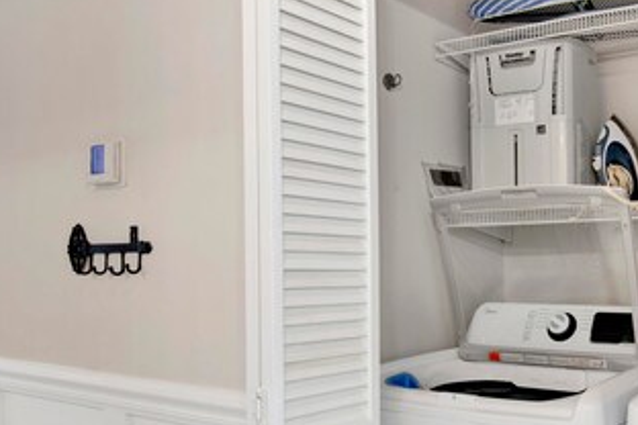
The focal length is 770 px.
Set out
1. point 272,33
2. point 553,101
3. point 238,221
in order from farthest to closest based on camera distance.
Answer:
point 553,101
point 238,221
point 272,33

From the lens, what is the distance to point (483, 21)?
7.73 feet

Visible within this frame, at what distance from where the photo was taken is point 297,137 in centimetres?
149

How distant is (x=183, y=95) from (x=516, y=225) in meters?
1.15

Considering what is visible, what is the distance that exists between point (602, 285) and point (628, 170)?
40cm

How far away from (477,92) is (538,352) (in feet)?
2.64

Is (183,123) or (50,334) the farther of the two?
(50,334)

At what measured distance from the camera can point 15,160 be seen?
246cm

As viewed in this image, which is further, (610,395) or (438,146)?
(438,146)

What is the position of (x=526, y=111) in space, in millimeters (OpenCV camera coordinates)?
(604, -297, 2190)

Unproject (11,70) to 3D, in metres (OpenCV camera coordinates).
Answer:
(-0.89, -0.41, 2.49)

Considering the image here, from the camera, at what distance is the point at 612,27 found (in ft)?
6.76

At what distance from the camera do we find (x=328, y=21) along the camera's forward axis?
1.58 m

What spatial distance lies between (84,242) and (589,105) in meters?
1.49

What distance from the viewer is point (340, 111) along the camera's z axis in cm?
159

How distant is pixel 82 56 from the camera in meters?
2.23

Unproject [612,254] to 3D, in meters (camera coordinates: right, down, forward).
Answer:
(0.93, 0.13, 2.32)

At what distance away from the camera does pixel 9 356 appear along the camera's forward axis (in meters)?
2.46

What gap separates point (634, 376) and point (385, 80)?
1033 mm

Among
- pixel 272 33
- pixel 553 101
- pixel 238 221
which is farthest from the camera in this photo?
pixel 553 101

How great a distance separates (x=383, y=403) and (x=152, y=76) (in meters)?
0.98

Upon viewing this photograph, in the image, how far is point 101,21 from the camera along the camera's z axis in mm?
2178

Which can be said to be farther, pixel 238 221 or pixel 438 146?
pixel 438 146
